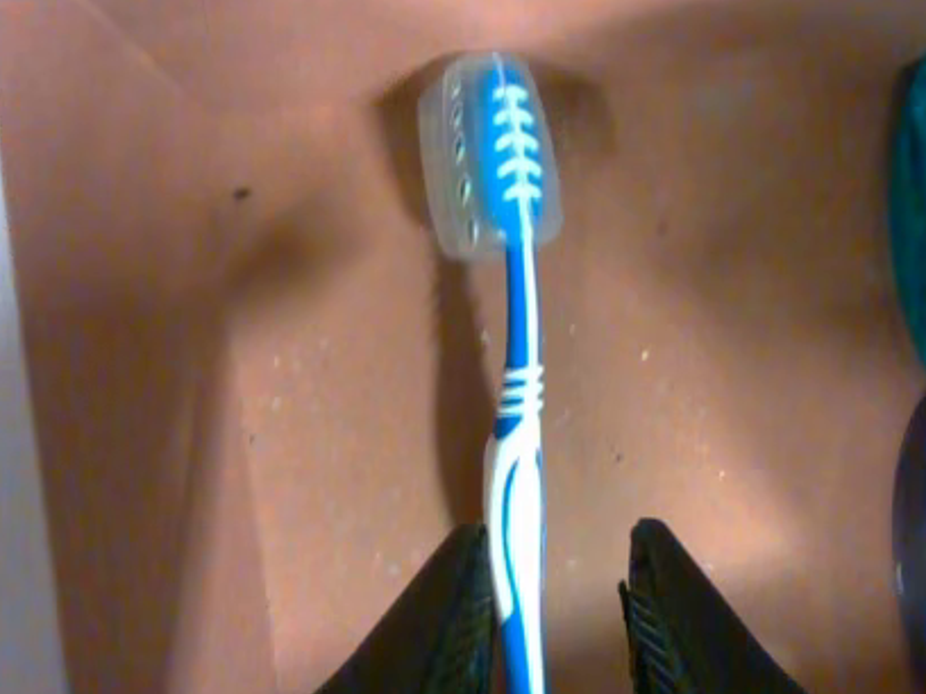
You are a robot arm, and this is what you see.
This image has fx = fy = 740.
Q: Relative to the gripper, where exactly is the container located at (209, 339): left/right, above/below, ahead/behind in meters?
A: left by 0.067, up by 0.004, forward by 0.050
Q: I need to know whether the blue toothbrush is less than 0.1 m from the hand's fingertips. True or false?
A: True
